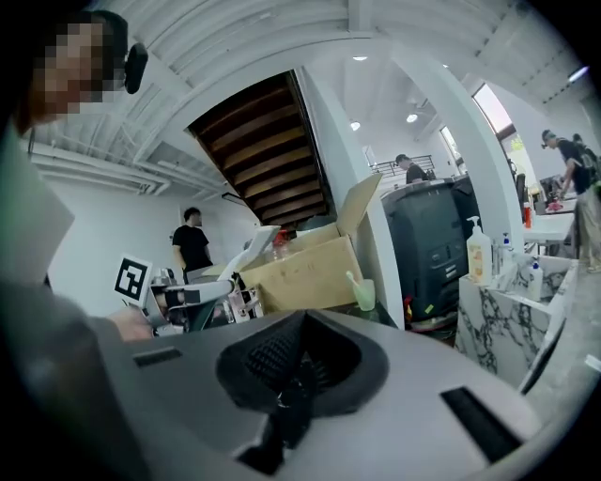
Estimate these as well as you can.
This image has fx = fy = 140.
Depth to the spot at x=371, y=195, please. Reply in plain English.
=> The spot at x=371, y=195 appears at a camera distance of 1.5 feet.
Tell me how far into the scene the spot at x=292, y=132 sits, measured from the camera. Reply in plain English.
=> Seen from the camera, the spot at x=292, y=132 lies at a depth of 4.9 feet.
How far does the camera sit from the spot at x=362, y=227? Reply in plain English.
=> The spot at x=362, y=227 lies at roughly 3.0 feet from the camera.
